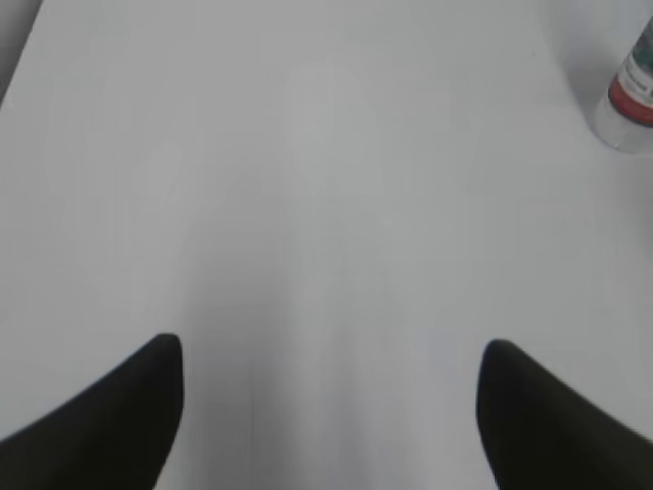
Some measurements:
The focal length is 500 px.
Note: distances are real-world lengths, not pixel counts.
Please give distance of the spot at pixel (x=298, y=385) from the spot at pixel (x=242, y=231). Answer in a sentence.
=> It comes to 0.107 m.
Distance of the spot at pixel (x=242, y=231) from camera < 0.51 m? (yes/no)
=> yes
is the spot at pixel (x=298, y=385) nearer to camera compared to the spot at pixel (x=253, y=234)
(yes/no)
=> yes
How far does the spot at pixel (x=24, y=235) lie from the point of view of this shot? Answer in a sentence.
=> It's 0.333 m away.
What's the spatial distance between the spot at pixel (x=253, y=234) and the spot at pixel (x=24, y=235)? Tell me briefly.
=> 0.151 m
